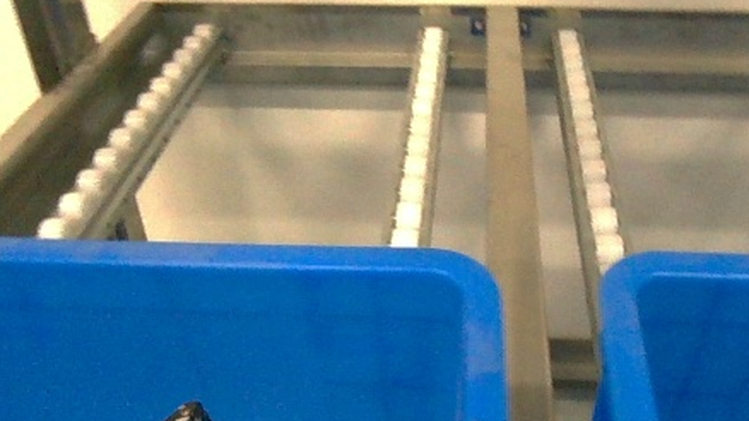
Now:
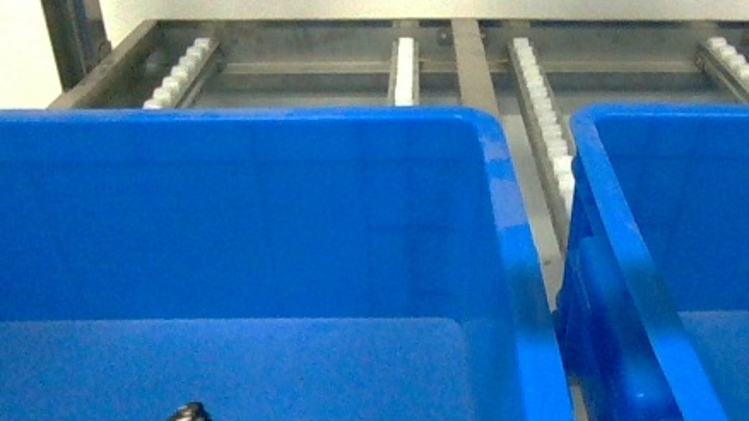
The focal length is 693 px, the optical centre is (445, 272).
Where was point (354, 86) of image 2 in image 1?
[373, 80]
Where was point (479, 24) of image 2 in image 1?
[519, 14]
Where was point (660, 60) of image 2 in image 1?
[733, 59]
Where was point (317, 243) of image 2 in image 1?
[268, 393]
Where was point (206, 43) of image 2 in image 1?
[207, 31]
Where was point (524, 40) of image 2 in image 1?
[571, 33]
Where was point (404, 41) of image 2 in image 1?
[431, 33]
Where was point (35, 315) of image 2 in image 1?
out of view
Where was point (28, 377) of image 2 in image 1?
out of view
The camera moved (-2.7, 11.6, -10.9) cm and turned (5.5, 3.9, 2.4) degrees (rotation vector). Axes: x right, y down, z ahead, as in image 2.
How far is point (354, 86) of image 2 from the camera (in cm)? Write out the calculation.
Match in image 1: (373, 80)
Lens distortion: small
Corrected for the turn = (373, 80) rotated by (-5.5, -3.9, -2.4) degrees = (320, 153)
Shift in y = 153 - 86 = 67 px
Pixels from centre = 153 - 272 = -119 px
Depth = (focal length * move down - pixels from centre * move ahead) / shift = (693 * 11.6 - (-119) * (-10.9)) / 67 = (8038.8 - 1297.1) / 67 = 6741.7 / 67 = 100.6 cm
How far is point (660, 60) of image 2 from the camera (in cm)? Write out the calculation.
Match in image 1: (733, 59)
Lens distortion: small
Corrected for the turn = (733, 59) rotated by (-5.5, -3.9, -2.4) degrees = (666, 124)
Shift in y = 124 - 60 = 64 px
Pixels from centre = 124 - 272 = -148 px
Depth = (focal length * move down - pixels from centre * move ahead) / shift = (693 * 11.6 - (-148) * (-10.9)) / 64 = (8038.8 - 1613.2) / 64 = 6425.6 / 64 = 100.4 cm
